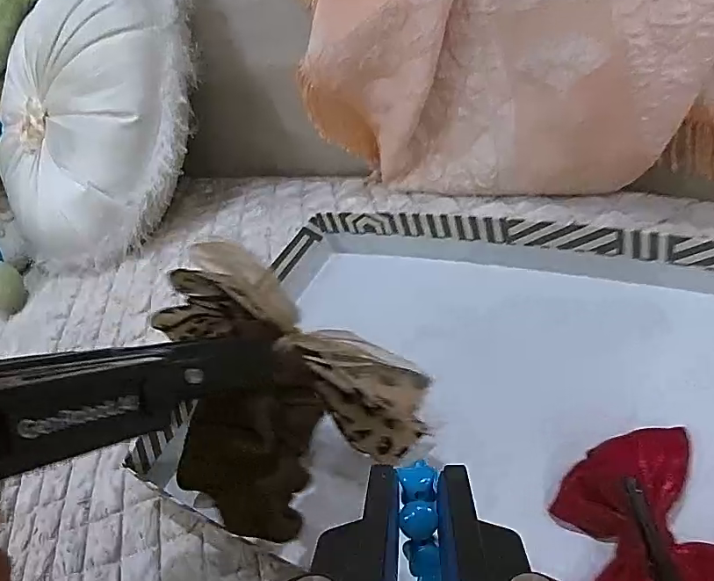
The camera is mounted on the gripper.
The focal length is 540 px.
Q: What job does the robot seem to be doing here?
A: Sorting or moving hair accessories
Q: If I'm looking through this camera, how far away is the white round cushion @ 94,109? (in centimetres)
A: about 48.8 cm
Q: What is the distance between the camera and the surface at 558,307? (in centimetres)
A: about 29.6 cm
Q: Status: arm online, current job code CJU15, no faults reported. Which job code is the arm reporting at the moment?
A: The arm is reporting job code CJU15.
Q: Does the camera see the surface at 607,531 from a shorter distance than the surface at 307,279?
A: yes
Q: closer to camera: the striped-rim tray @ 577,236 or the red bow clip @ 647,513?
A: the red bow clip
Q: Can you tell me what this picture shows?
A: A gripper holds blue beads over a white tray with a striped rim, near a red bow and a leopard-print bow held by another black gripper, with cushions and a peach cloth behind.
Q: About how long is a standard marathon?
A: A standard marathon is about 42.2 kilometres long.
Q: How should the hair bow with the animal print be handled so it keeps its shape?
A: Gently, without crushing the loops
